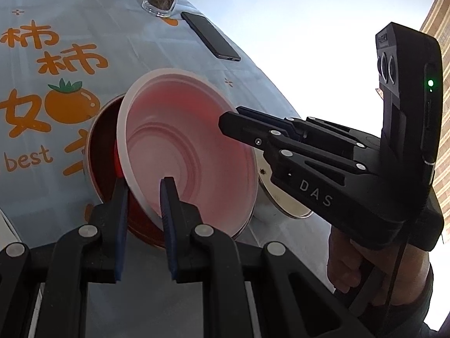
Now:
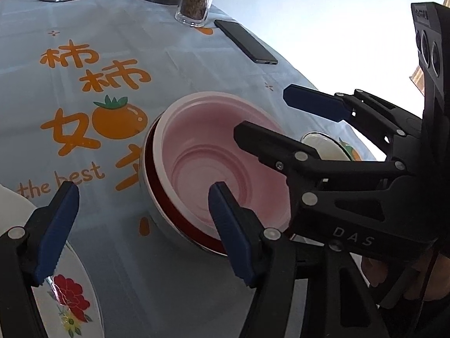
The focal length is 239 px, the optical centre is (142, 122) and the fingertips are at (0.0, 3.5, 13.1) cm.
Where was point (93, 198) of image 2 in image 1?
[41, 181]
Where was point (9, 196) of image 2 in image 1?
out of view
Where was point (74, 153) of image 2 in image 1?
[25, 135]
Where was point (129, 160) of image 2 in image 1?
[78, 145]
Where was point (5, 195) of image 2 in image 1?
out of view
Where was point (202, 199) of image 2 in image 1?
[155, 181]
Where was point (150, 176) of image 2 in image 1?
[95, 162]
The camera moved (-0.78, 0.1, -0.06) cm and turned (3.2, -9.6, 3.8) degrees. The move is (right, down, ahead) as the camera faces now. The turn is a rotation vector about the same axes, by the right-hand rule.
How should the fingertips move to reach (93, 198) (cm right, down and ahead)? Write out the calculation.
Match in image 1: (41, 181)
Lens distortion: too large to triangulate
Depth ≈ 17.9 cm
Right of the camera ≈ -3.9 cm
Down from the camera ≈ 5.9 cm
From the fingertips = (right, down, depth) - fingertips = (-3.9, 5.9, 17.9) - (0.0, 3.5, 13.1) = (-3.9, 2.4, 4.8) cm
If I closed now, would that point be between the fingertips? no
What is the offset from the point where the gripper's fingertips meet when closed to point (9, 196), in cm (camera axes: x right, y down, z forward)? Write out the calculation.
Match in image 1: out of view, so can't triangulate
Depth ≈ 12.3 cm
Right of the camera ≈ -8.0 cm
Down from the camera ≈ 4.4 cm
From the fingertips = (right, down, depth) - fingertips = (-8.0, 4.4, 12.3) - (0.0, 3.5, 13.1) = (-8.0, 0.9, -0.8) cm
If I closed now, would that point be between the fingertips? no
